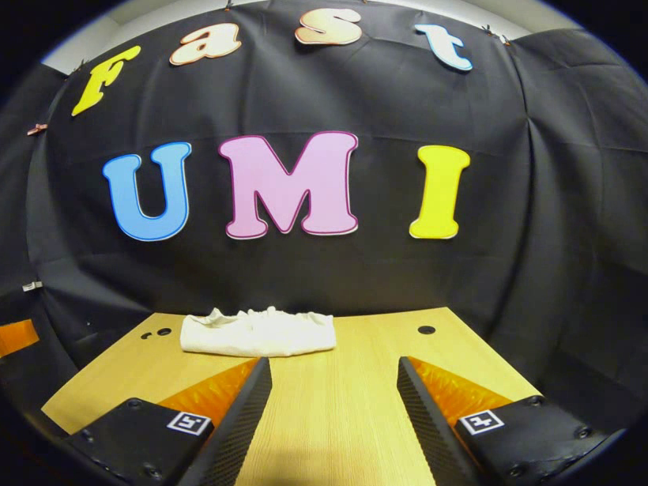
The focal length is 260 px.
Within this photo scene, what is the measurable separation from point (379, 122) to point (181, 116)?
54.9 cm

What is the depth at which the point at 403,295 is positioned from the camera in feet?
2.565

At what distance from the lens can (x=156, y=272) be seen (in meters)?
0.715

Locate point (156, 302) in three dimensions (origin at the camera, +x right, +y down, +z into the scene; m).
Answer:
(-0.628, 0.243, 0.772)

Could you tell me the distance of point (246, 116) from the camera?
22.42 inches

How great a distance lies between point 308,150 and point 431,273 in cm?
55.7

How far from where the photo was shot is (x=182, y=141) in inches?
22.37

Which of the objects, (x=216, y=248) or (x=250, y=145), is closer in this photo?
(x=250, y=145)

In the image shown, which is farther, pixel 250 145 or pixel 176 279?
pixel 176 279

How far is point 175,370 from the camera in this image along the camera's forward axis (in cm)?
50.3

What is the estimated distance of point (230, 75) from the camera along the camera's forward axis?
521 mm

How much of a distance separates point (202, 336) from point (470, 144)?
104.0 cm

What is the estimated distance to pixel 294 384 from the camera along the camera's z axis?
1.573ft

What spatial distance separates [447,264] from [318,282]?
417 millimetres

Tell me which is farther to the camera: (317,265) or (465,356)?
(317,265)

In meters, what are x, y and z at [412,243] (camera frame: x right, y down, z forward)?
(0.259, 0.001, 0.715)

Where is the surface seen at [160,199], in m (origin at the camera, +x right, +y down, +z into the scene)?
(-0.470, -0.146, 0.610)

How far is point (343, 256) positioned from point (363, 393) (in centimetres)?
42.1

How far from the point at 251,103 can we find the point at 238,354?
2.496 feet

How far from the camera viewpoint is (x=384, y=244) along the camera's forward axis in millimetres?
712

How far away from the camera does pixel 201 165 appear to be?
1.963 feet
